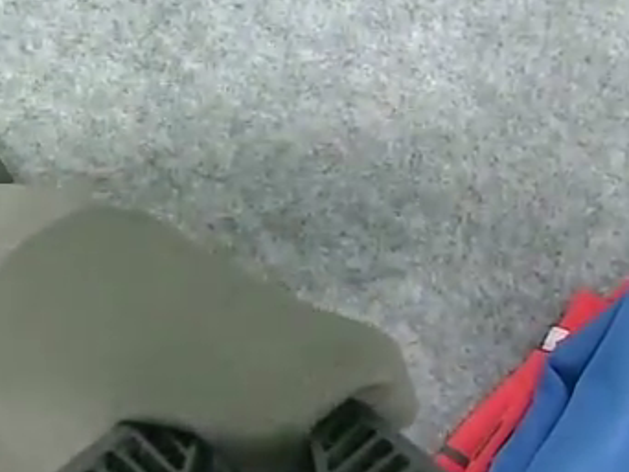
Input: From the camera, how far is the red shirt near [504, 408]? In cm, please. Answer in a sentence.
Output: The range from the camera to the red shirt near [504, 408] is 31 centimeters.
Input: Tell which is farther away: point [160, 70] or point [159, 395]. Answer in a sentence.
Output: Looking at point [160, 70] and point [159, 395], the one further back is point [160, 70].
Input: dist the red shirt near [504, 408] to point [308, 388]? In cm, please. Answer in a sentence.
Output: The red shirt near [504, 408] and point [308, 388] sit about 21 centimeters from each other.
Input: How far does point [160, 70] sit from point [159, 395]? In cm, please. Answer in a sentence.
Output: The vector from point [159, 395] to point [160, 70] has a length of 22 centimeters.
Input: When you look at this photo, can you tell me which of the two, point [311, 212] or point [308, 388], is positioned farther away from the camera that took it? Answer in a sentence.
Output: When point [311, 212] and point [308, 388] are compared by camera distance, the farther is point [311, 212].
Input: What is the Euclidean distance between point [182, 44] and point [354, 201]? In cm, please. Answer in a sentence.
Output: The distance separating point [182, 44] and point [354, 201] is roughly 9 centimeters.
